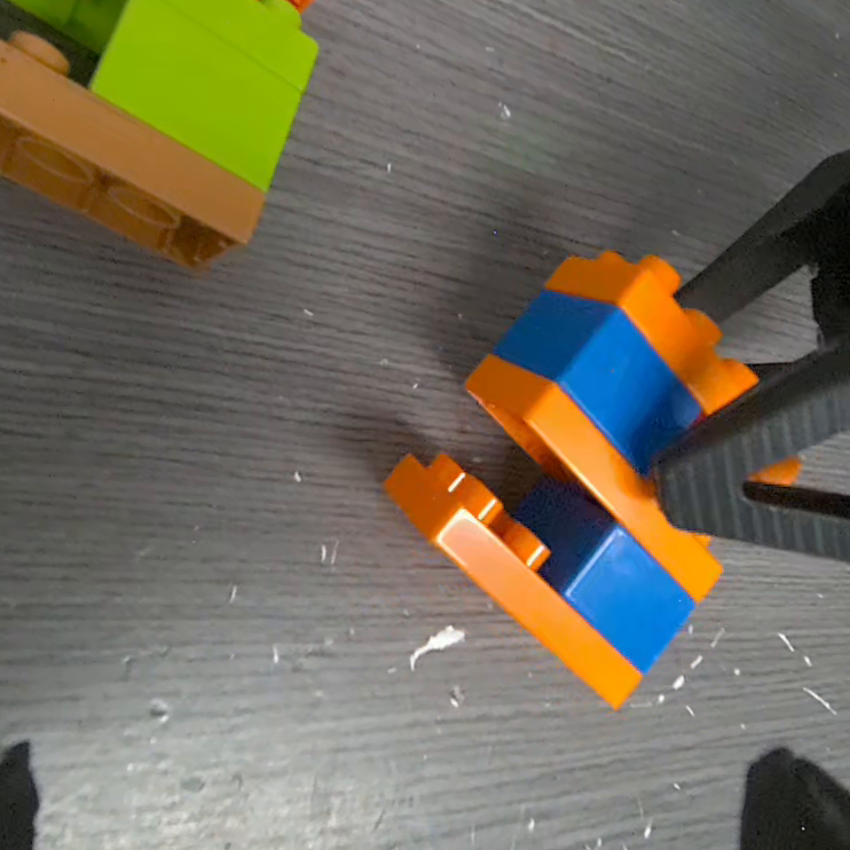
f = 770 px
With x increasing rightward in the image, would sorting the list [the small blue brick at column 605, row 574, the orange oblong brick at column 445, row 502] by descending x leave it unchanged? Answer in JSON.
Answer:
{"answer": "yes"}
To get the small blue brick at column 605, row 574 out of the picture by the shortest sideways route, do I slide it left or right? Answer in JSON.
Answer:
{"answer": "right"}
